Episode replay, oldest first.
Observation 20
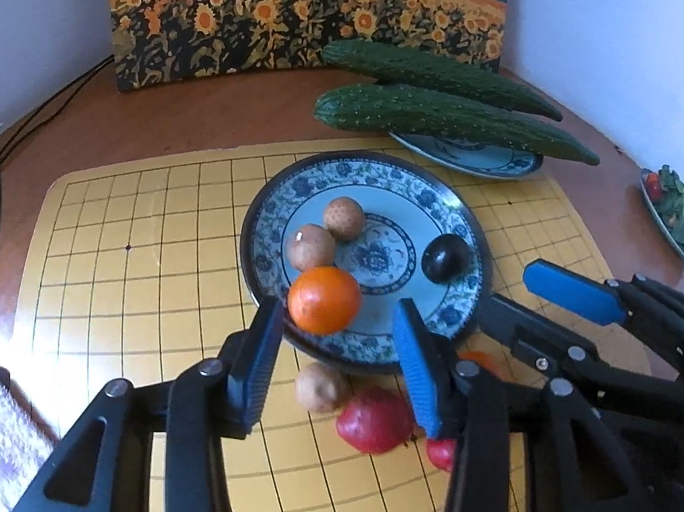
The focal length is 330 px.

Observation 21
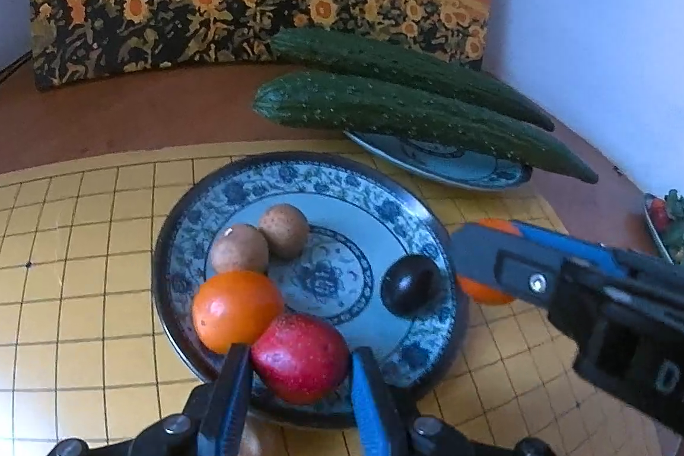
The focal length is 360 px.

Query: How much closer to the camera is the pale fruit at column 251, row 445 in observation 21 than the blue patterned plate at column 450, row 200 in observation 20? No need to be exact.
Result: 105mm
